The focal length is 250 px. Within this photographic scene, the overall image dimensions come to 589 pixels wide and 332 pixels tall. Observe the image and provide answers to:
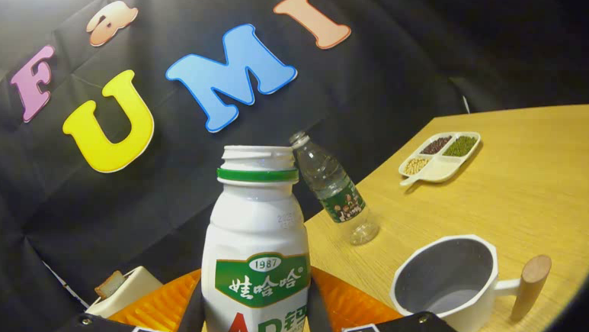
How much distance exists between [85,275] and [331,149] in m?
0.956

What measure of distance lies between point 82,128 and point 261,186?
80.5cm

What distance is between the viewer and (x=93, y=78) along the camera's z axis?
56.5 centimetres

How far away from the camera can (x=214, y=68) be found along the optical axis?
654mm

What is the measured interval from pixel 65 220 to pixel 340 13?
1.247m

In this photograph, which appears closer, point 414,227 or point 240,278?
point 240,278

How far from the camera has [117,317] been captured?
64 millimetres

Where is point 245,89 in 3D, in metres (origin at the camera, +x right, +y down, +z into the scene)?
(-0.134, -0.252, 0.676)

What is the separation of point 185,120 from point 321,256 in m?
0.535

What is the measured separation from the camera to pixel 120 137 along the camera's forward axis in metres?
0.601

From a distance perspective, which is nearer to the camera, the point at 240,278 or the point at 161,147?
the point at 240,278

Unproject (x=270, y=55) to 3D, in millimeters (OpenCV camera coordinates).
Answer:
(-64, -384, 687)

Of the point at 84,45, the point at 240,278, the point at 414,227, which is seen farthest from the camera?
the point at 84,45

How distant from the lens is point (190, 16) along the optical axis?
624 millimetres

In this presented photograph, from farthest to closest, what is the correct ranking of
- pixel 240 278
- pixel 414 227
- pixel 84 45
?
pixel 84 45
pixel 414 227
pixel 240 278

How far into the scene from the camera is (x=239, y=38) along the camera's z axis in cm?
66.5

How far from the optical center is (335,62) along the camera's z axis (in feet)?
2.395

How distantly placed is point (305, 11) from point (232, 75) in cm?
37.9

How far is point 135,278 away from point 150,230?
278 millimetres

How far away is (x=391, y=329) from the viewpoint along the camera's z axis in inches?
2.55

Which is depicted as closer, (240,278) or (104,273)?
(240,278)

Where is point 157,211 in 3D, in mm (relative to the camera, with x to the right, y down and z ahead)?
(-390, 149, 629)

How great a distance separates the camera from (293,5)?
2.255ft
